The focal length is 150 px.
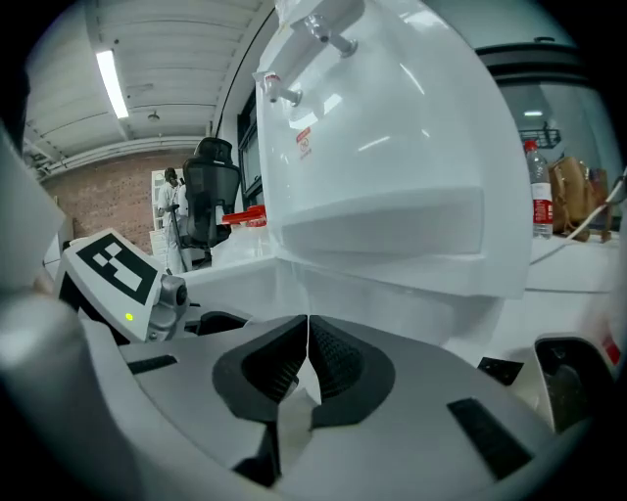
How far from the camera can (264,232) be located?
1.086 ft

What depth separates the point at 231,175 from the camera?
3.571ft

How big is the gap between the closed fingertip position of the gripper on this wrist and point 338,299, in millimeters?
234

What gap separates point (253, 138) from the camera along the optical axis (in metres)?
1.707

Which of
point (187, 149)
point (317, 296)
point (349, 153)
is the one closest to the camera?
point (349, 153)

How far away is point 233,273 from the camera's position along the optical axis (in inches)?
8.86

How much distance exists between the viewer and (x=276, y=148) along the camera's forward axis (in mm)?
210

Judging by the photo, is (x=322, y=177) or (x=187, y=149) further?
(x=187, y=149)

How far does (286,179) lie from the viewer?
217 millimetres

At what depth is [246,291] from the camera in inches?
9.82

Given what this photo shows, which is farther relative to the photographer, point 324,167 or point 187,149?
point 187,149

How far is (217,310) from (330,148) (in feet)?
0.709

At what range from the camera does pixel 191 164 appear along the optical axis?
0.801 meters

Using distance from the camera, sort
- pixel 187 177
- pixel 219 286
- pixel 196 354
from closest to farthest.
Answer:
1. pixel 196 354
2. pixel 219 286
3. pixel 187 177

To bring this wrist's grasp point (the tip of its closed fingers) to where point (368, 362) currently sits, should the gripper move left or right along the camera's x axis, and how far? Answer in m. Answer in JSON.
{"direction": "right", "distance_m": 0.031}

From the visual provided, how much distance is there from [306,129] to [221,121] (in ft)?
10.178

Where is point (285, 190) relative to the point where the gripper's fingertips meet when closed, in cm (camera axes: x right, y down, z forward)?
(-3.5, -14.2, 11.5)

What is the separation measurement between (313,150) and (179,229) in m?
1.397

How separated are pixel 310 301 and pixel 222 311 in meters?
0.176

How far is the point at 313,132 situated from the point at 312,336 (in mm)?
217

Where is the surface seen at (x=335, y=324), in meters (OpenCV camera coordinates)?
(0.016, 0.052, 0.093)

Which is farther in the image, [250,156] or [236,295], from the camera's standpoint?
[250,156]

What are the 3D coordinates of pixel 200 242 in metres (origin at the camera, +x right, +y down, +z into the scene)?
(-0.845, -0.036, 0.964)

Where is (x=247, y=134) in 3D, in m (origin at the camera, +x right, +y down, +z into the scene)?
(-0.907, -1.569, 1.677)

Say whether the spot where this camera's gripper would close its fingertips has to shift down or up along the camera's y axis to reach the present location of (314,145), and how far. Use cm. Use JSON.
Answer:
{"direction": "up", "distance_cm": 17.9}

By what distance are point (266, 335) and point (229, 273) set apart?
0.610 ft

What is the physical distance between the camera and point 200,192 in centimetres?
92.5
